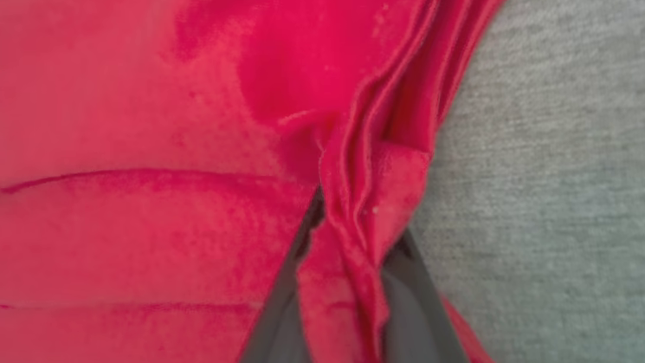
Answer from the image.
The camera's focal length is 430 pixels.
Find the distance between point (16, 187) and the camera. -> roughly 13.1 centimetres
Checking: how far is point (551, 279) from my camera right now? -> roughly 8.1 centimetres
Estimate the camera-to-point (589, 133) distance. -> roughly 7.5 centimetres
